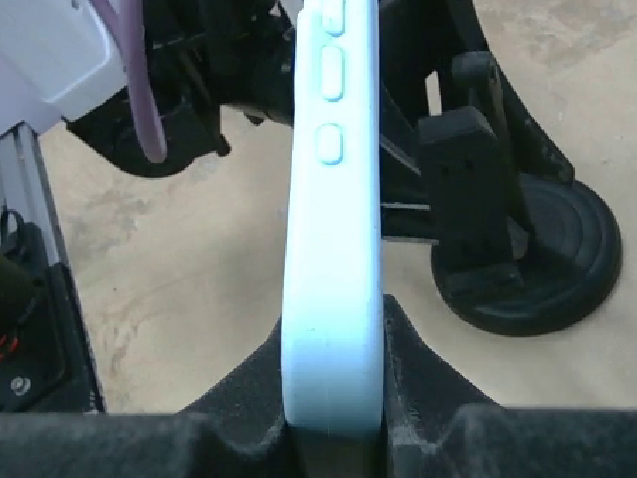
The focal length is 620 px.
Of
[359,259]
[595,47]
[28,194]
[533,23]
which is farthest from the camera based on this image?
[28,194]

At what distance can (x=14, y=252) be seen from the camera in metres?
0.561

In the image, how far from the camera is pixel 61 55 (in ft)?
1.052

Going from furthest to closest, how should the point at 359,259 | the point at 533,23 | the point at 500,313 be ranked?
the point at 533,23
the point at 500,313
the point at 359,259

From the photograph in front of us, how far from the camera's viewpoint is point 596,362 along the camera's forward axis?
1.036ft

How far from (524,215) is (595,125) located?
147mm

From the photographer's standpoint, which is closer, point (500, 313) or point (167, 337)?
point (500, 313)

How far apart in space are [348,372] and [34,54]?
1.011 ft

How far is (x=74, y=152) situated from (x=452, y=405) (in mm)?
649

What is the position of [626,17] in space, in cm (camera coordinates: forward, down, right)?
(45.0, -16.8, 23.4)

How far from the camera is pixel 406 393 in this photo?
0.084 m

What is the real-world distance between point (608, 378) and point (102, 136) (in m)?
0.305

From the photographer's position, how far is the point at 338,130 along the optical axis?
8.7cm

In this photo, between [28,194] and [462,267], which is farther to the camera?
[28,194]

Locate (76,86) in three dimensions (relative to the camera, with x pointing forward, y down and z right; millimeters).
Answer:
(330, -80, -126)

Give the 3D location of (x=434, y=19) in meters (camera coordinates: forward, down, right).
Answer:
(0.299, -0.108, 0.057)

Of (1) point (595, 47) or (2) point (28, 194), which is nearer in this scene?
(1) point (595, 47)

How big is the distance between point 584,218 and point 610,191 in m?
0.047

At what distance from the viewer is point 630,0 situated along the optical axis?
45.9 cm

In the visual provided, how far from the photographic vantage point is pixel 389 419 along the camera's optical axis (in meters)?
0.076

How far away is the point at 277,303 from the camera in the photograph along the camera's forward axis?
0.427 metres

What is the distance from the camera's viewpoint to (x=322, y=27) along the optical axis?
3.77 inches

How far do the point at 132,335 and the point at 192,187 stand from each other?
0.468ft
